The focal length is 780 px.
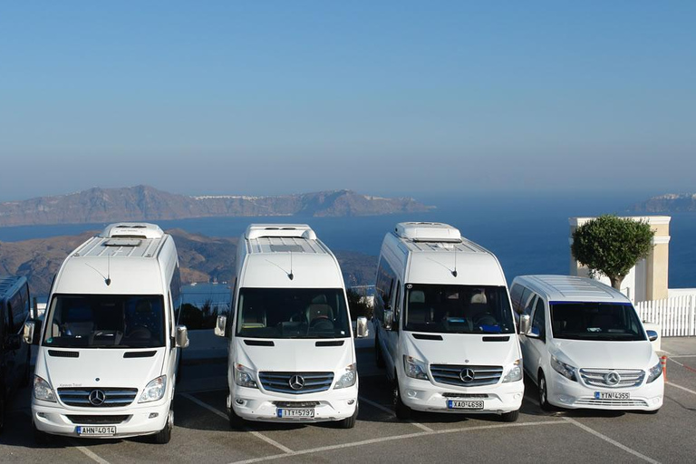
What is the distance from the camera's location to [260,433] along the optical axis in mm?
11172

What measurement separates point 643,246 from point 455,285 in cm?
1062

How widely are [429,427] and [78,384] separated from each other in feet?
16.5

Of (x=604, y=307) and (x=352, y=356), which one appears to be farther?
(x=604, y=307)

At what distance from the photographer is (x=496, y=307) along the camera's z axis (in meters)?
12.5

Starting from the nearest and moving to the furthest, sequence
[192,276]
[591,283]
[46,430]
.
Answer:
[46,430]
[591,283]
[192,276]

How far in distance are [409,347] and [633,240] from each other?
11.6m

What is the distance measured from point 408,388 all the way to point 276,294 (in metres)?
2.39

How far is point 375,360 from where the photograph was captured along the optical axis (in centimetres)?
1620

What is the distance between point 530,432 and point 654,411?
237cm

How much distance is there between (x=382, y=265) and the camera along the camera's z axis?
15930 millimetres

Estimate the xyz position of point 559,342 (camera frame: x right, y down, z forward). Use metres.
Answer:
(3.43, 1.79, 12.67)

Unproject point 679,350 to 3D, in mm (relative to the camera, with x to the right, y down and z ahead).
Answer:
(7686, 2744, 18125)

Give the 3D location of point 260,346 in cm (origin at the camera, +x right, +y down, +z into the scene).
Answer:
(-124, 163, 1108)

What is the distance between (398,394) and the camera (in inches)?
464

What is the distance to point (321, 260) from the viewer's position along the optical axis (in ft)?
39.9

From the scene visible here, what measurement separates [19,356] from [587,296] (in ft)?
31.2

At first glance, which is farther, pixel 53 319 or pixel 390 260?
pixel 390 260

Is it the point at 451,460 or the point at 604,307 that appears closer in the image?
the point at 451,460

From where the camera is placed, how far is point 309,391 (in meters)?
10.6

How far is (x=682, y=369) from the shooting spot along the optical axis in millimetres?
16141

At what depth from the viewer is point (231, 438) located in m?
11.0

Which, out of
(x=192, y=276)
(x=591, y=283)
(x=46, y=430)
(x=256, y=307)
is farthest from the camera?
(x=192, y=276)
